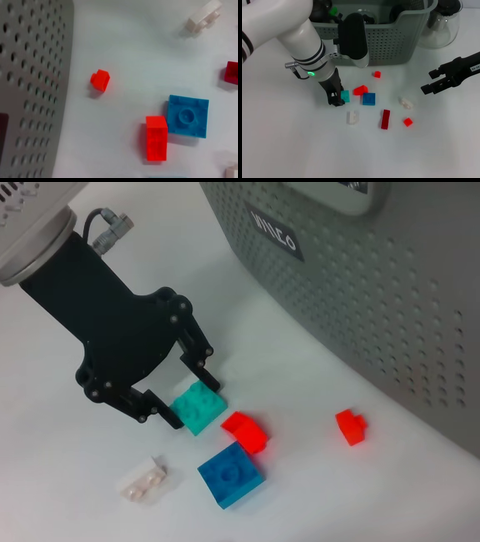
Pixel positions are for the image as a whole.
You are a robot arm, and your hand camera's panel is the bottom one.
the teal block located at 201,408 grip opening: 1.2 inches
viewer distance to the teal block located at 201,408: 14.2 inches
camera-to-grey-green storage bin located at 381,291 distance: 8.9 inches
